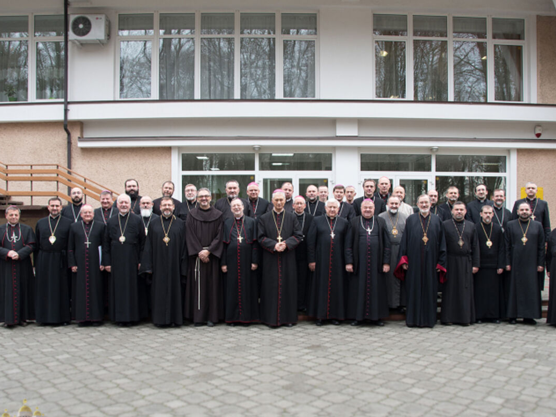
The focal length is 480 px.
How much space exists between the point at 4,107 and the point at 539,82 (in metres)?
13.3

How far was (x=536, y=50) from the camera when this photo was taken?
1194 cm

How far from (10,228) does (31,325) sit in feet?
4.73

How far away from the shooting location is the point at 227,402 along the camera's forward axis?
388 cm

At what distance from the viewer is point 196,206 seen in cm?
749

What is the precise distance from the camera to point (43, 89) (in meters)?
12.3

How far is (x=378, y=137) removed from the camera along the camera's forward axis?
1145cm

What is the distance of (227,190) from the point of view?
785 cm

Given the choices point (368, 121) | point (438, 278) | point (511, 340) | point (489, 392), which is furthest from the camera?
point (368, 121)

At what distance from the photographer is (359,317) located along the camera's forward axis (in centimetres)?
671

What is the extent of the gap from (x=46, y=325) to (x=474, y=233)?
6.40 metres

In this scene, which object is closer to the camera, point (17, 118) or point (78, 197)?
point (78, 197)

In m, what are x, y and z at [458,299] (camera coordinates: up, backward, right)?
(-1.31, -6.79, 2.59)

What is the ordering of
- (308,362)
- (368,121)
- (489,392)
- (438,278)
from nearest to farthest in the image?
(489,392) < (308,362) < (438,278) < (368,121)

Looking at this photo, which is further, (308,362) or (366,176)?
(366,176)

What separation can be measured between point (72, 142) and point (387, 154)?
7.71 meters

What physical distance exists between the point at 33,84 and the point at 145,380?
1050 centimetres

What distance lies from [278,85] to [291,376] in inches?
347

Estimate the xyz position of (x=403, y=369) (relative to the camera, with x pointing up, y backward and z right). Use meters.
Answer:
(-1.60, -4.72, 1.25)

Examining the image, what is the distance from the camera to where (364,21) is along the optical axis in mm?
11777

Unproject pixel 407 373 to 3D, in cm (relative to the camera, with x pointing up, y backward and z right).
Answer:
(-159, -459, 125)

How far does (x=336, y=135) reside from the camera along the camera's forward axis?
11475mm

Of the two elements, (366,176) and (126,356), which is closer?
(126,356)
